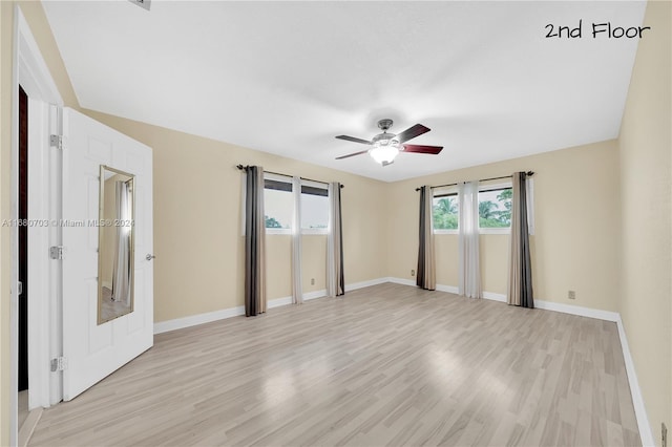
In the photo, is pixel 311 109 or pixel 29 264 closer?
pixel 29 264

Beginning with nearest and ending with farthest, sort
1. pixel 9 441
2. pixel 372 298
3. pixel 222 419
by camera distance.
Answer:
pixel 9 441 → pixel 222 419 → pixel 372 298

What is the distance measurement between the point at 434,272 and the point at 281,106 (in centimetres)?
451

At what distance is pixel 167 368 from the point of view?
7.61ft

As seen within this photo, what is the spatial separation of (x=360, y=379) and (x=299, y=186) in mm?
3251

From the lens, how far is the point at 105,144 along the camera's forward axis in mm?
2244

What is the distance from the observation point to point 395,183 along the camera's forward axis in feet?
21.0

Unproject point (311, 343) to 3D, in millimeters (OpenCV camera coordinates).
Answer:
(-277, 1348, 2846)

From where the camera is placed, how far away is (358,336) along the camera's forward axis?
120 inches

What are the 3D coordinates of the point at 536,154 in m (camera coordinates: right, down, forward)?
(3.37, -1.16, 4.27)

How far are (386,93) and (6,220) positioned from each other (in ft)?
8.61

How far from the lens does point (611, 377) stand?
2152mm

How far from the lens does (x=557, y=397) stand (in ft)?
6.24

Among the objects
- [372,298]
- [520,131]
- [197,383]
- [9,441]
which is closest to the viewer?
[9,441]

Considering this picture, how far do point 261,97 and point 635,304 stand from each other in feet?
12.2

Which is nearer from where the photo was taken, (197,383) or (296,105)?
(197,383)

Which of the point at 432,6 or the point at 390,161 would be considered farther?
the point at 390,161

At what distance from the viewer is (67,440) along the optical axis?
1.52 m

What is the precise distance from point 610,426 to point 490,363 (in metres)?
0.83

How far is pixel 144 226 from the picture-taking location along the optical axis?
271 cm

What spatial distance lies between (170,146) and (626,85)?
4.84 m

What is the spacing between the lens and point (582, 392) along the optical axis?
6.39 feet

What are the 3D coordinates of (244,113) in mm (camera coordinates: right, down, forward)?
(-1035, -1236, 2857)
